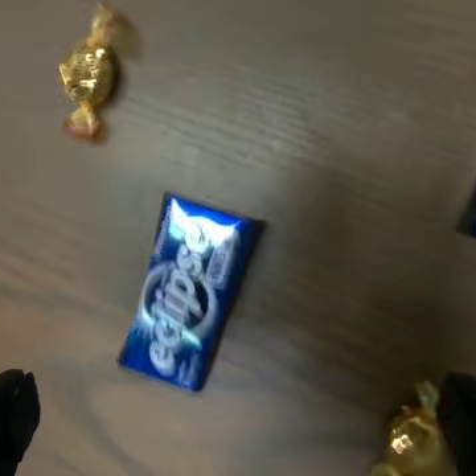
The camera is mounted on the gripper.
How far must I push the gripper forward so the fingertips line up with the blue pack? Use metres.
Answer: 0.074
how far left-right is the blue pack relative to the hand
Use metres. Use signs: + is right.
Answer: -0.023
